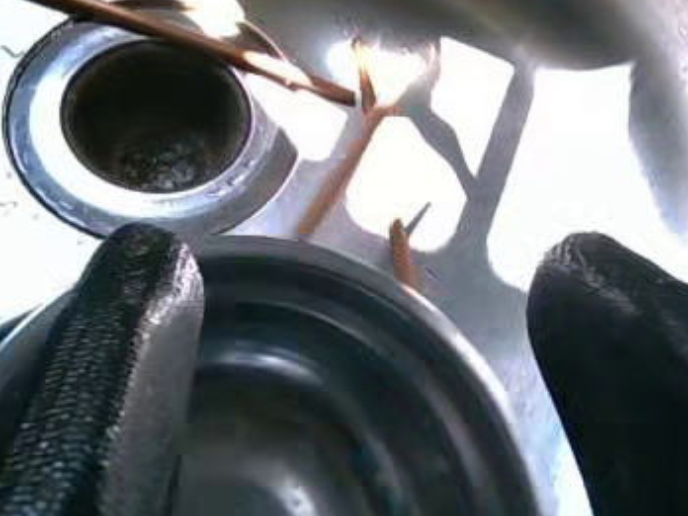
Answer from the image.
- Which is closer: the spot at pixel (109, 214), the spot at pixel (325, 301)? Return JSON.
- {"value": "spot at pixel (325, 301)"}
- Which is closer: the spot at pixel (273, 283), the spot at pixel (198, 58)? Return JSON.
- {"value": "spot at pixel (273, 283)"}
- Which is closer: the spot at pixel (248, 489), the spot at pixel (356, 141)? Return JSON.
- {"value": "spot at pixel (248, 489)"}
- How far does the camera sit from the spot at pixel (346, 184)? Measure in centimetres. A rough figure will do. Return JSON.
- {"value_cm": 30}
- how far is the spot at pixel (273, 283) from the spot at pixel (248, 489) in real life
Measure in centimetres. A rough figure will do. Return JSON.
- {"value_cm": 6}
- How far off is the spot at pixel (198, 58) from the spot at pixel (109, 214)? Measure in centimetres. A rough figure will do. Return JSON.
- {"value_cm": 8}
